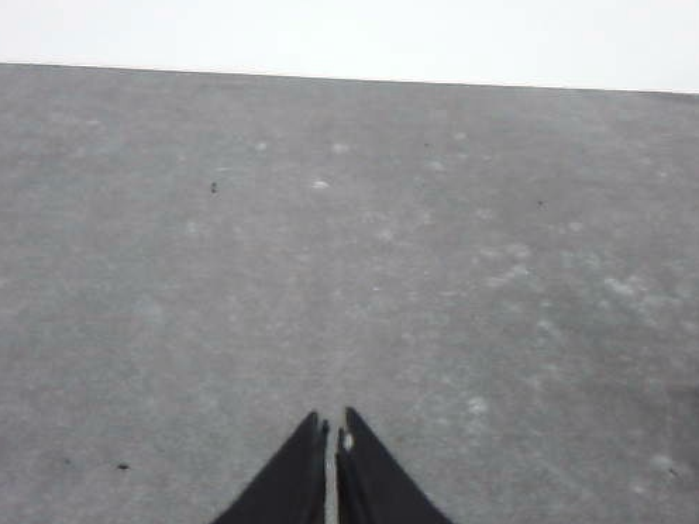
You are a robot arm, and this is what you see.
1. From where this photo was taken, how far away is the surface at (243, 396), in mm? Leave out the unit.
283
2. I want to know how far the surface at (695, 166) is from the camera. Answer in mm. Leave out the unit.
552
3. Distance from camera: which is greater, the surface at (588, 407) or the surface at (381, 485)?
surface at (588, 407)
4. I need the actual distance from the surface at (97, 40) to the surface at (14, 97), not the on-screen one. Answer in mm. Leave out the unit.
119
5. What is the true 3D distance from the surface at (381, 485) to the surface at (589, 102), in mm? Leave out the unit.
677
